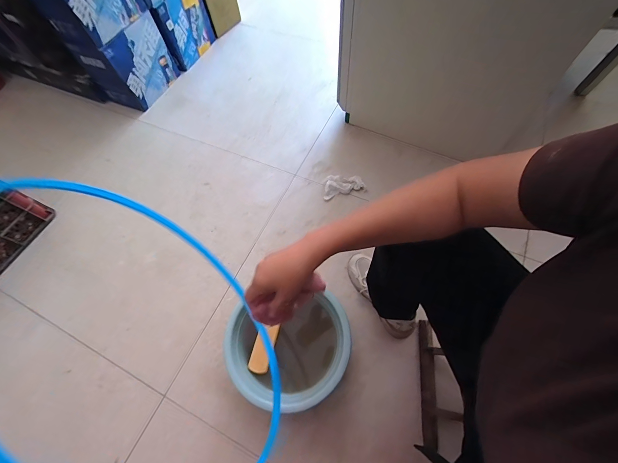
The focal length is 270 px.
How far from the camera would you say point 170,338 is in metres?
0.824

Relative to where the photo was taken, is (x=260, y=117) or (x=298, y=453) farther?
(x=260, y=117)

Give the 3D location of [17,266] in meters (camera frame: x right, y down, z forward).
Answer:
(-0.983, 0.117, 0.922)

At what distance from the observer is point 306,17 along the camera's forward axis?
1236 millimetres

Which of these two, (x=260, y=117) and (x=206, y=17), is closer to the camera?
(x=260, y=117)

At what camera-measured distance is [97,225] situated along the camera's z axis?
92.2cm

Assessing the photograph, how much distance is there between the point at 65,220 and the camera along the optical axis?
0.947 meters

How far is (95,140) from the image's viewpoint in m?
1.182

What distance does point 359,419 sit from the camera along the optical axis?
27.99 inches

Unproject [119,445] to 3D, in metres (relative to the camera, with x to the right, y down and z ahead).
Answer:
(-0.481, 0.543, 0.693)

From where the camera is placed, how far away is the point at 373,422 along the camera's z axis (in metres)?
0.704

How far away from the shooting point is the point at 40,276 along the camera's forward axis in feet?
2.925

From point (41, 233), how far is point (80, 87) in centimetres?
70.1

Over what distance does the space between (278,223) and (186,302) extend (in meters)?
0.385

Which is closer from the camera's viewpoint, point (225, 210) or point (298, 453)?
point (298, 453)

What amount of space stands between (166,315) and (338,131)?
0.925 metres

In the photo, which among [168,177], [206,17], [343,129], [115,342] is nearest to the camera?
[115,342]

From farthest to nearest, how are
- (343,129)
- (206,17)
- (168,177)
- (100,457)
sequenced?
(206,17) → (343,129) → (168,177) → (100,457)

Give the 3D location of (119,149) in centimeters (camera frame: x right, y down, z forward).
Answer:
(-81.7, -35.3, 117.6)

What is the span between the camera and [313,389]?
2.172ft

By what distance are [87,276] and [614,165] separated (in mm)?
1176

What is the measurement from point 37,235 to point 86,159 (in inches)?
14.34

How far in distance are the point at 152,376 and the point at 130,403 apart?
0.077m
